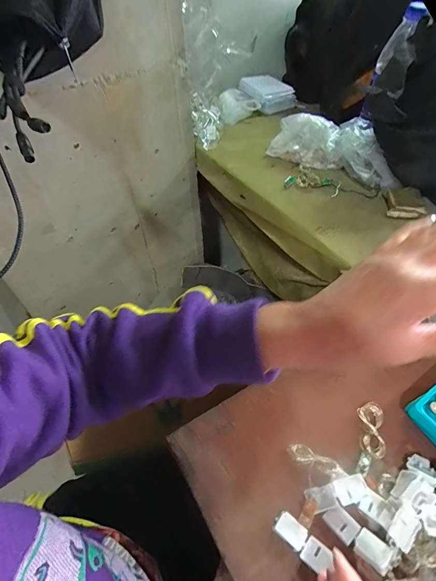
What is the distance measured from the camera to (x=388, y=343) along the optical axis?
0.20 metres

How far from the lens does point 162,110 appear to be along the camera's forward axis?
62.9cm

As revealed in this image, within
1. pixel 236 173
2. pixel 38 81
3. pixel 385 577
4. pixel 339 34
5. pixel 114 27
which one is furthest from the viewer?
pixel 339 34

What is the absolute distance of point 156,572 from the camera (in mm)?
326

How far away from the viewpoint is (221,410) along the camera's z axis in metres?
0.34

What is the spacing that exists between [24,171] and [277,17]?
0.82 meters

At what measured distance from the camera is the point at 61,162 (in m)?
0.53

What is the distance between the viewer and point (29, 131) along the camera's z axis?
0.45 m

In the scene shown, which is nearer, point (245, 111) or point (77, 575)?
point (77, 575)

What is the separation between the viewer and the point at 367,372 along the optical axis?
1.218 feet

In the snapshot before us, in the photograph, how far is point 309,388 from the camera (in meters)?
0.36

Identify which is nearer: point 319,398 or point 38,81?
point 319,398

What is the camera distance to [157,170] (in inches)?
26.68

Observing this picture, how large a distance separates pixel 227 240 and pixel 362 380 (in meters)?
0.83

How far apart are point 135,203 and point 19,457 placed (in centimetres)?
56.7

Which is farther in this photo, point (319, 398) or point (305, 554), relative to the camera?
point (319, 398)

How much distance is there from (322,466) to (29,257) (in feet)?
2.03

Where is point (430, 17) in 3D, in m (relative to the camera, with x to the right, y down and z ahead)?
(0.352, -0.452, 0.520)

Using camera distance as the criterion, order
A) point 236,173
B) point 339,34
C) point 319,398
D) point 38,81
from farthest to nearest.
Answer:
1. point 339,34
2. point 236,173
3. point 38,81
4. point 319,398

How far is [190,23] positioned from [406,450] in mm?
881

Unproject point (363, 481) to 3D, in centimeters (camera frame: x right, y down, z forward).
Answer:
(13.3, 17.5, 28.7)

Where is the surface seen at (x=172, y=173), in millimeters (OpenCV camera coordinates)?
(-103, -262, 704)

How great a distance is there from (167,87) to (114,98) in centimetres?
11.7
